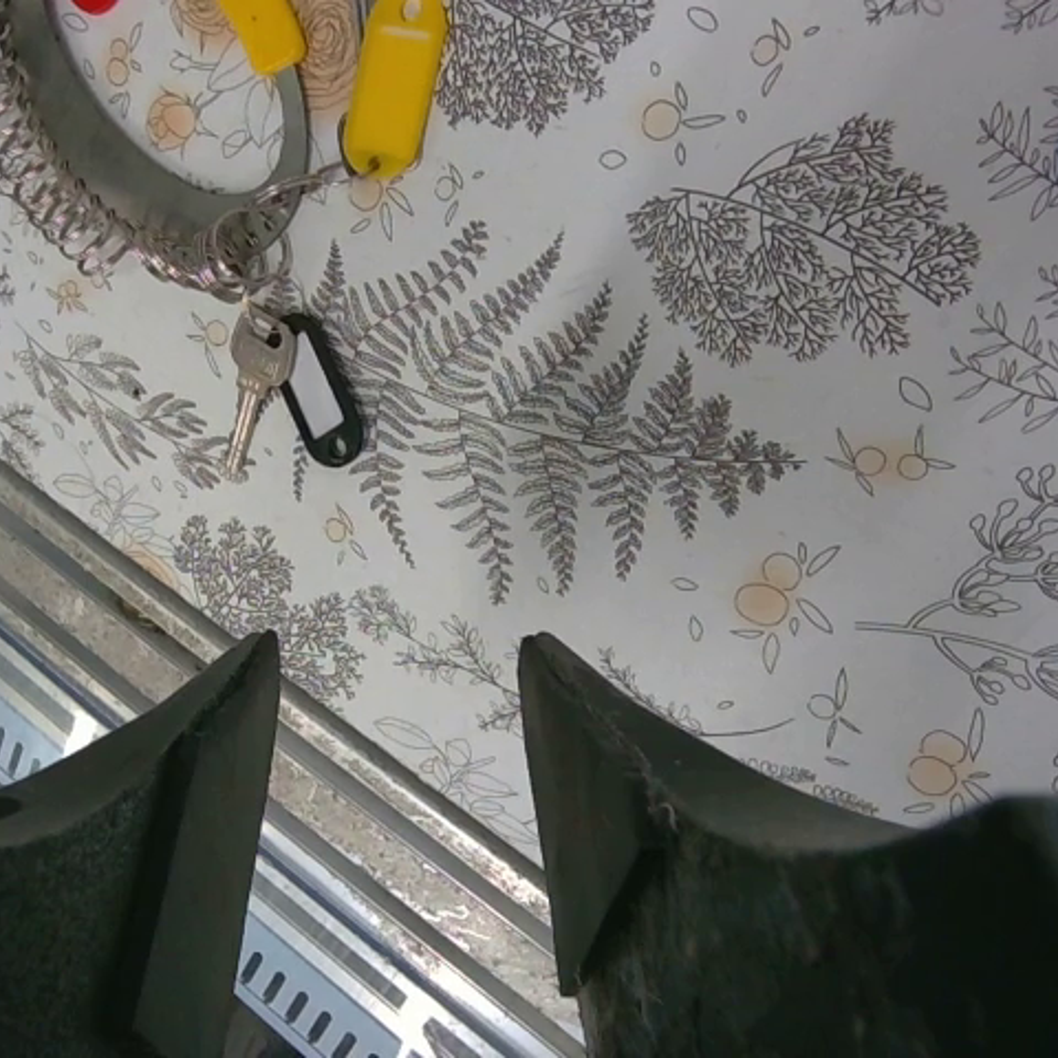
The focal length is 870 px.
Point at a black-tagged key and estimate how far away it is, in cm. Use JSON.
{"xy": [320, 402], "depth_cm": 26.1}
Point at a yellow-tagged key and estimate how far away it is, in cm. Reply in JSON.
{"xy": [404, 34], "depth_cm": 22.5}
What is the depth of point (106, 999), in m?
0.068
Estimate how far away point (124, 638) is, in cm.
32.0
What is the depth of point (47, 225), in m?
0.295
